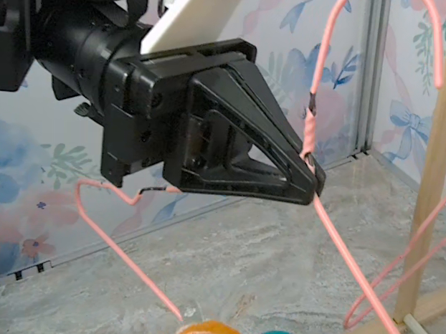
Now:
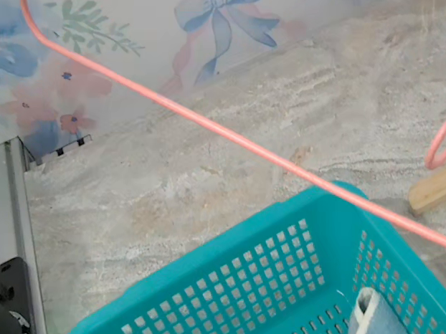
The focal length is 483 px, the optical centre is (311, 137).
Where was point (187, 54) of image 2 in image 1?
[150, 196]
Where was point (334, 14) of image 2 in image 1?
hidden
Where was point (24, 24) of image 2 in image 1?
[17, 159]
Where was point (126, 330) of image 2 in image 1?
out of view
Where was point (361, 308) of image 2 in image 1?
out of view
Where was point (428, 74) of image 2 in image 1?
[356, 241]
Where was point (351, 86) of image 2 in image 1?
[292, 244]
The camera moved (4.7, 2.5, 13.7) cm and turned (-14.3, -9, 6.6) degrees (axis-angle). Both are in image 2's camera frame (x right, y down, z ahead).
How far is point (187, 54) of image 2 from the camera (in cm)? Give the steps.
In image 1: (150, 196)
Lens distortion: small, but non-square pixels can throw off triangulation
Depth by eye: about 75.4 cm
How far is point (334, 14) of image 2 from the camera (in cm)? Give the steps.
In image 1: hidden, so can't triangulate
Depth by eye: about 85.9 cm
